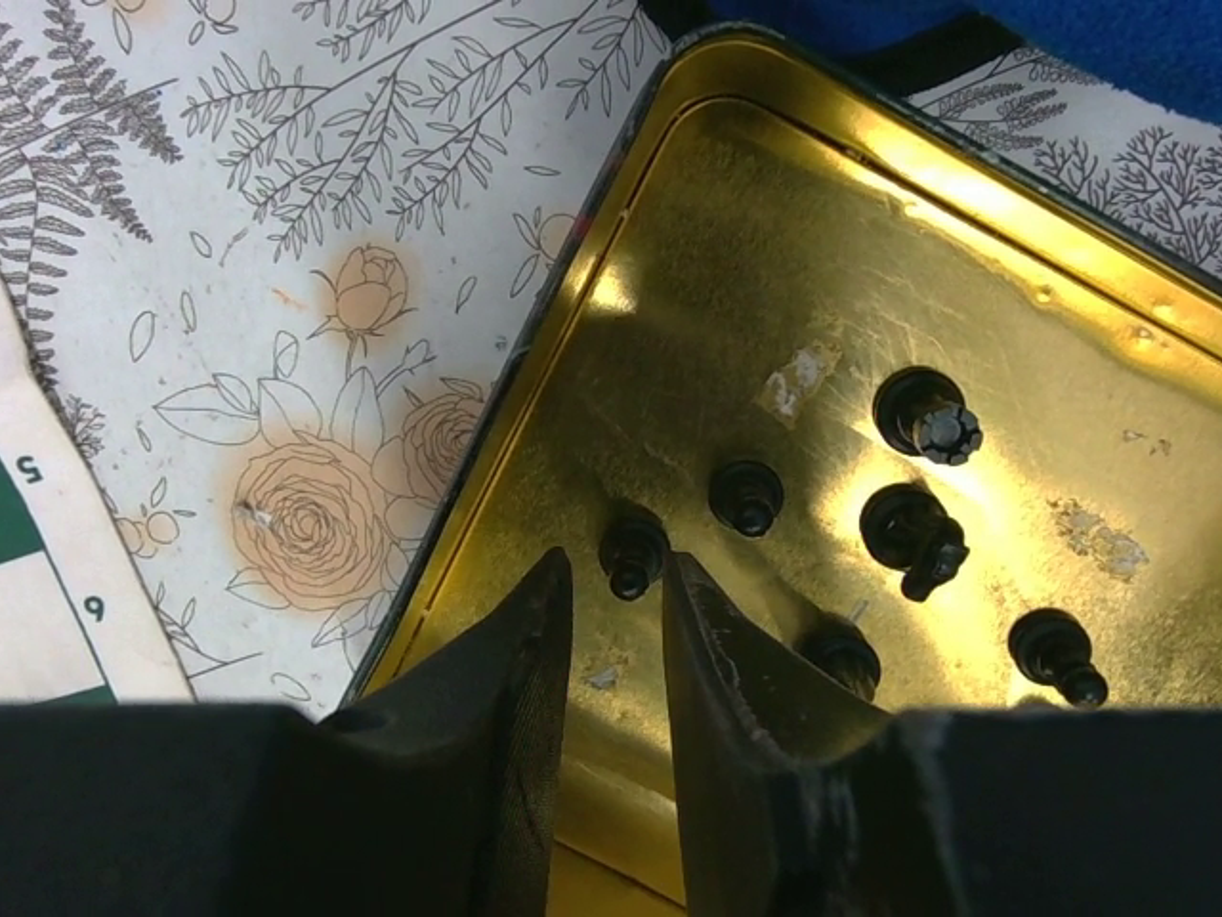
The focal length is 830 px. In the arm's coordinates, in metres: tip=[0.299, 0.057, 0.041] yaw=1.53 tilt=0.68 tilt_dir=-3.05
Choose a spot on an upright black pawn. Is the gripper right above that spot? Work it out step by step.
Upright black pawn: at (631, 551)
Where the gripper would land: (634, 522)
Gap right in the image ≈ -0.001 m
Gap up in the image ≈ -0.005 m
Image right, in the arm's axes = (cos(yaw), sin(yaw)) = (cos(1.53), sin(1.53)) = (0.041, 0.999)
Image up, in the arm's axes = (-sin(yaw), cos(yaw)) = (-0.999, 0.041)
Move = gap right · image right + gap up · image up = -0.001 · (0.041, 0.999) + (-0.005) · (-0.999, 0.041) = (0.005, -0.001) m
Goal = tip + move = (0.299, 0.057) + (0.005, -0.001) = (0.304, 0.056) m
Distance to move = √(0.005² + (-0.001)²) = 0.005 m
Lined up (within 0.02 m)? 0.005 < 0.02, so yes
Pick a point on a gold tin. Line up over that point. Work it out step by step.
Gold tin: at (951, 230)
Where the gripper would land: (634, 522)
Gap right in the image ≈ 0.063 m
Gap up in the image ≈ 0.061 m
Image right, in the arm's axes = (cos(yaw), sin(yaw)) = (cos(1.53), sin(1.53)) = (0.041, 0.999)
Image up, in the arm's axes = (-sin(yaw), cos(yaw)) = (-0.999, 0.041)
Move = gap right · image right + gap up · image up = 0.063 · (0.041, 0.999) + 0.061 · (-0.999, 0.041) = (-0.058, 0.065) m
Goal = tip + move = (0.299, 0.057) + (-0.058, 0.065) = (0.241, 0.122) m
Distance to move = √((-0.058)² + 0.065²) = 0.087 m
Lined up to begin with (within 0.02 m)? 0.087 ≥ 0.02, so no
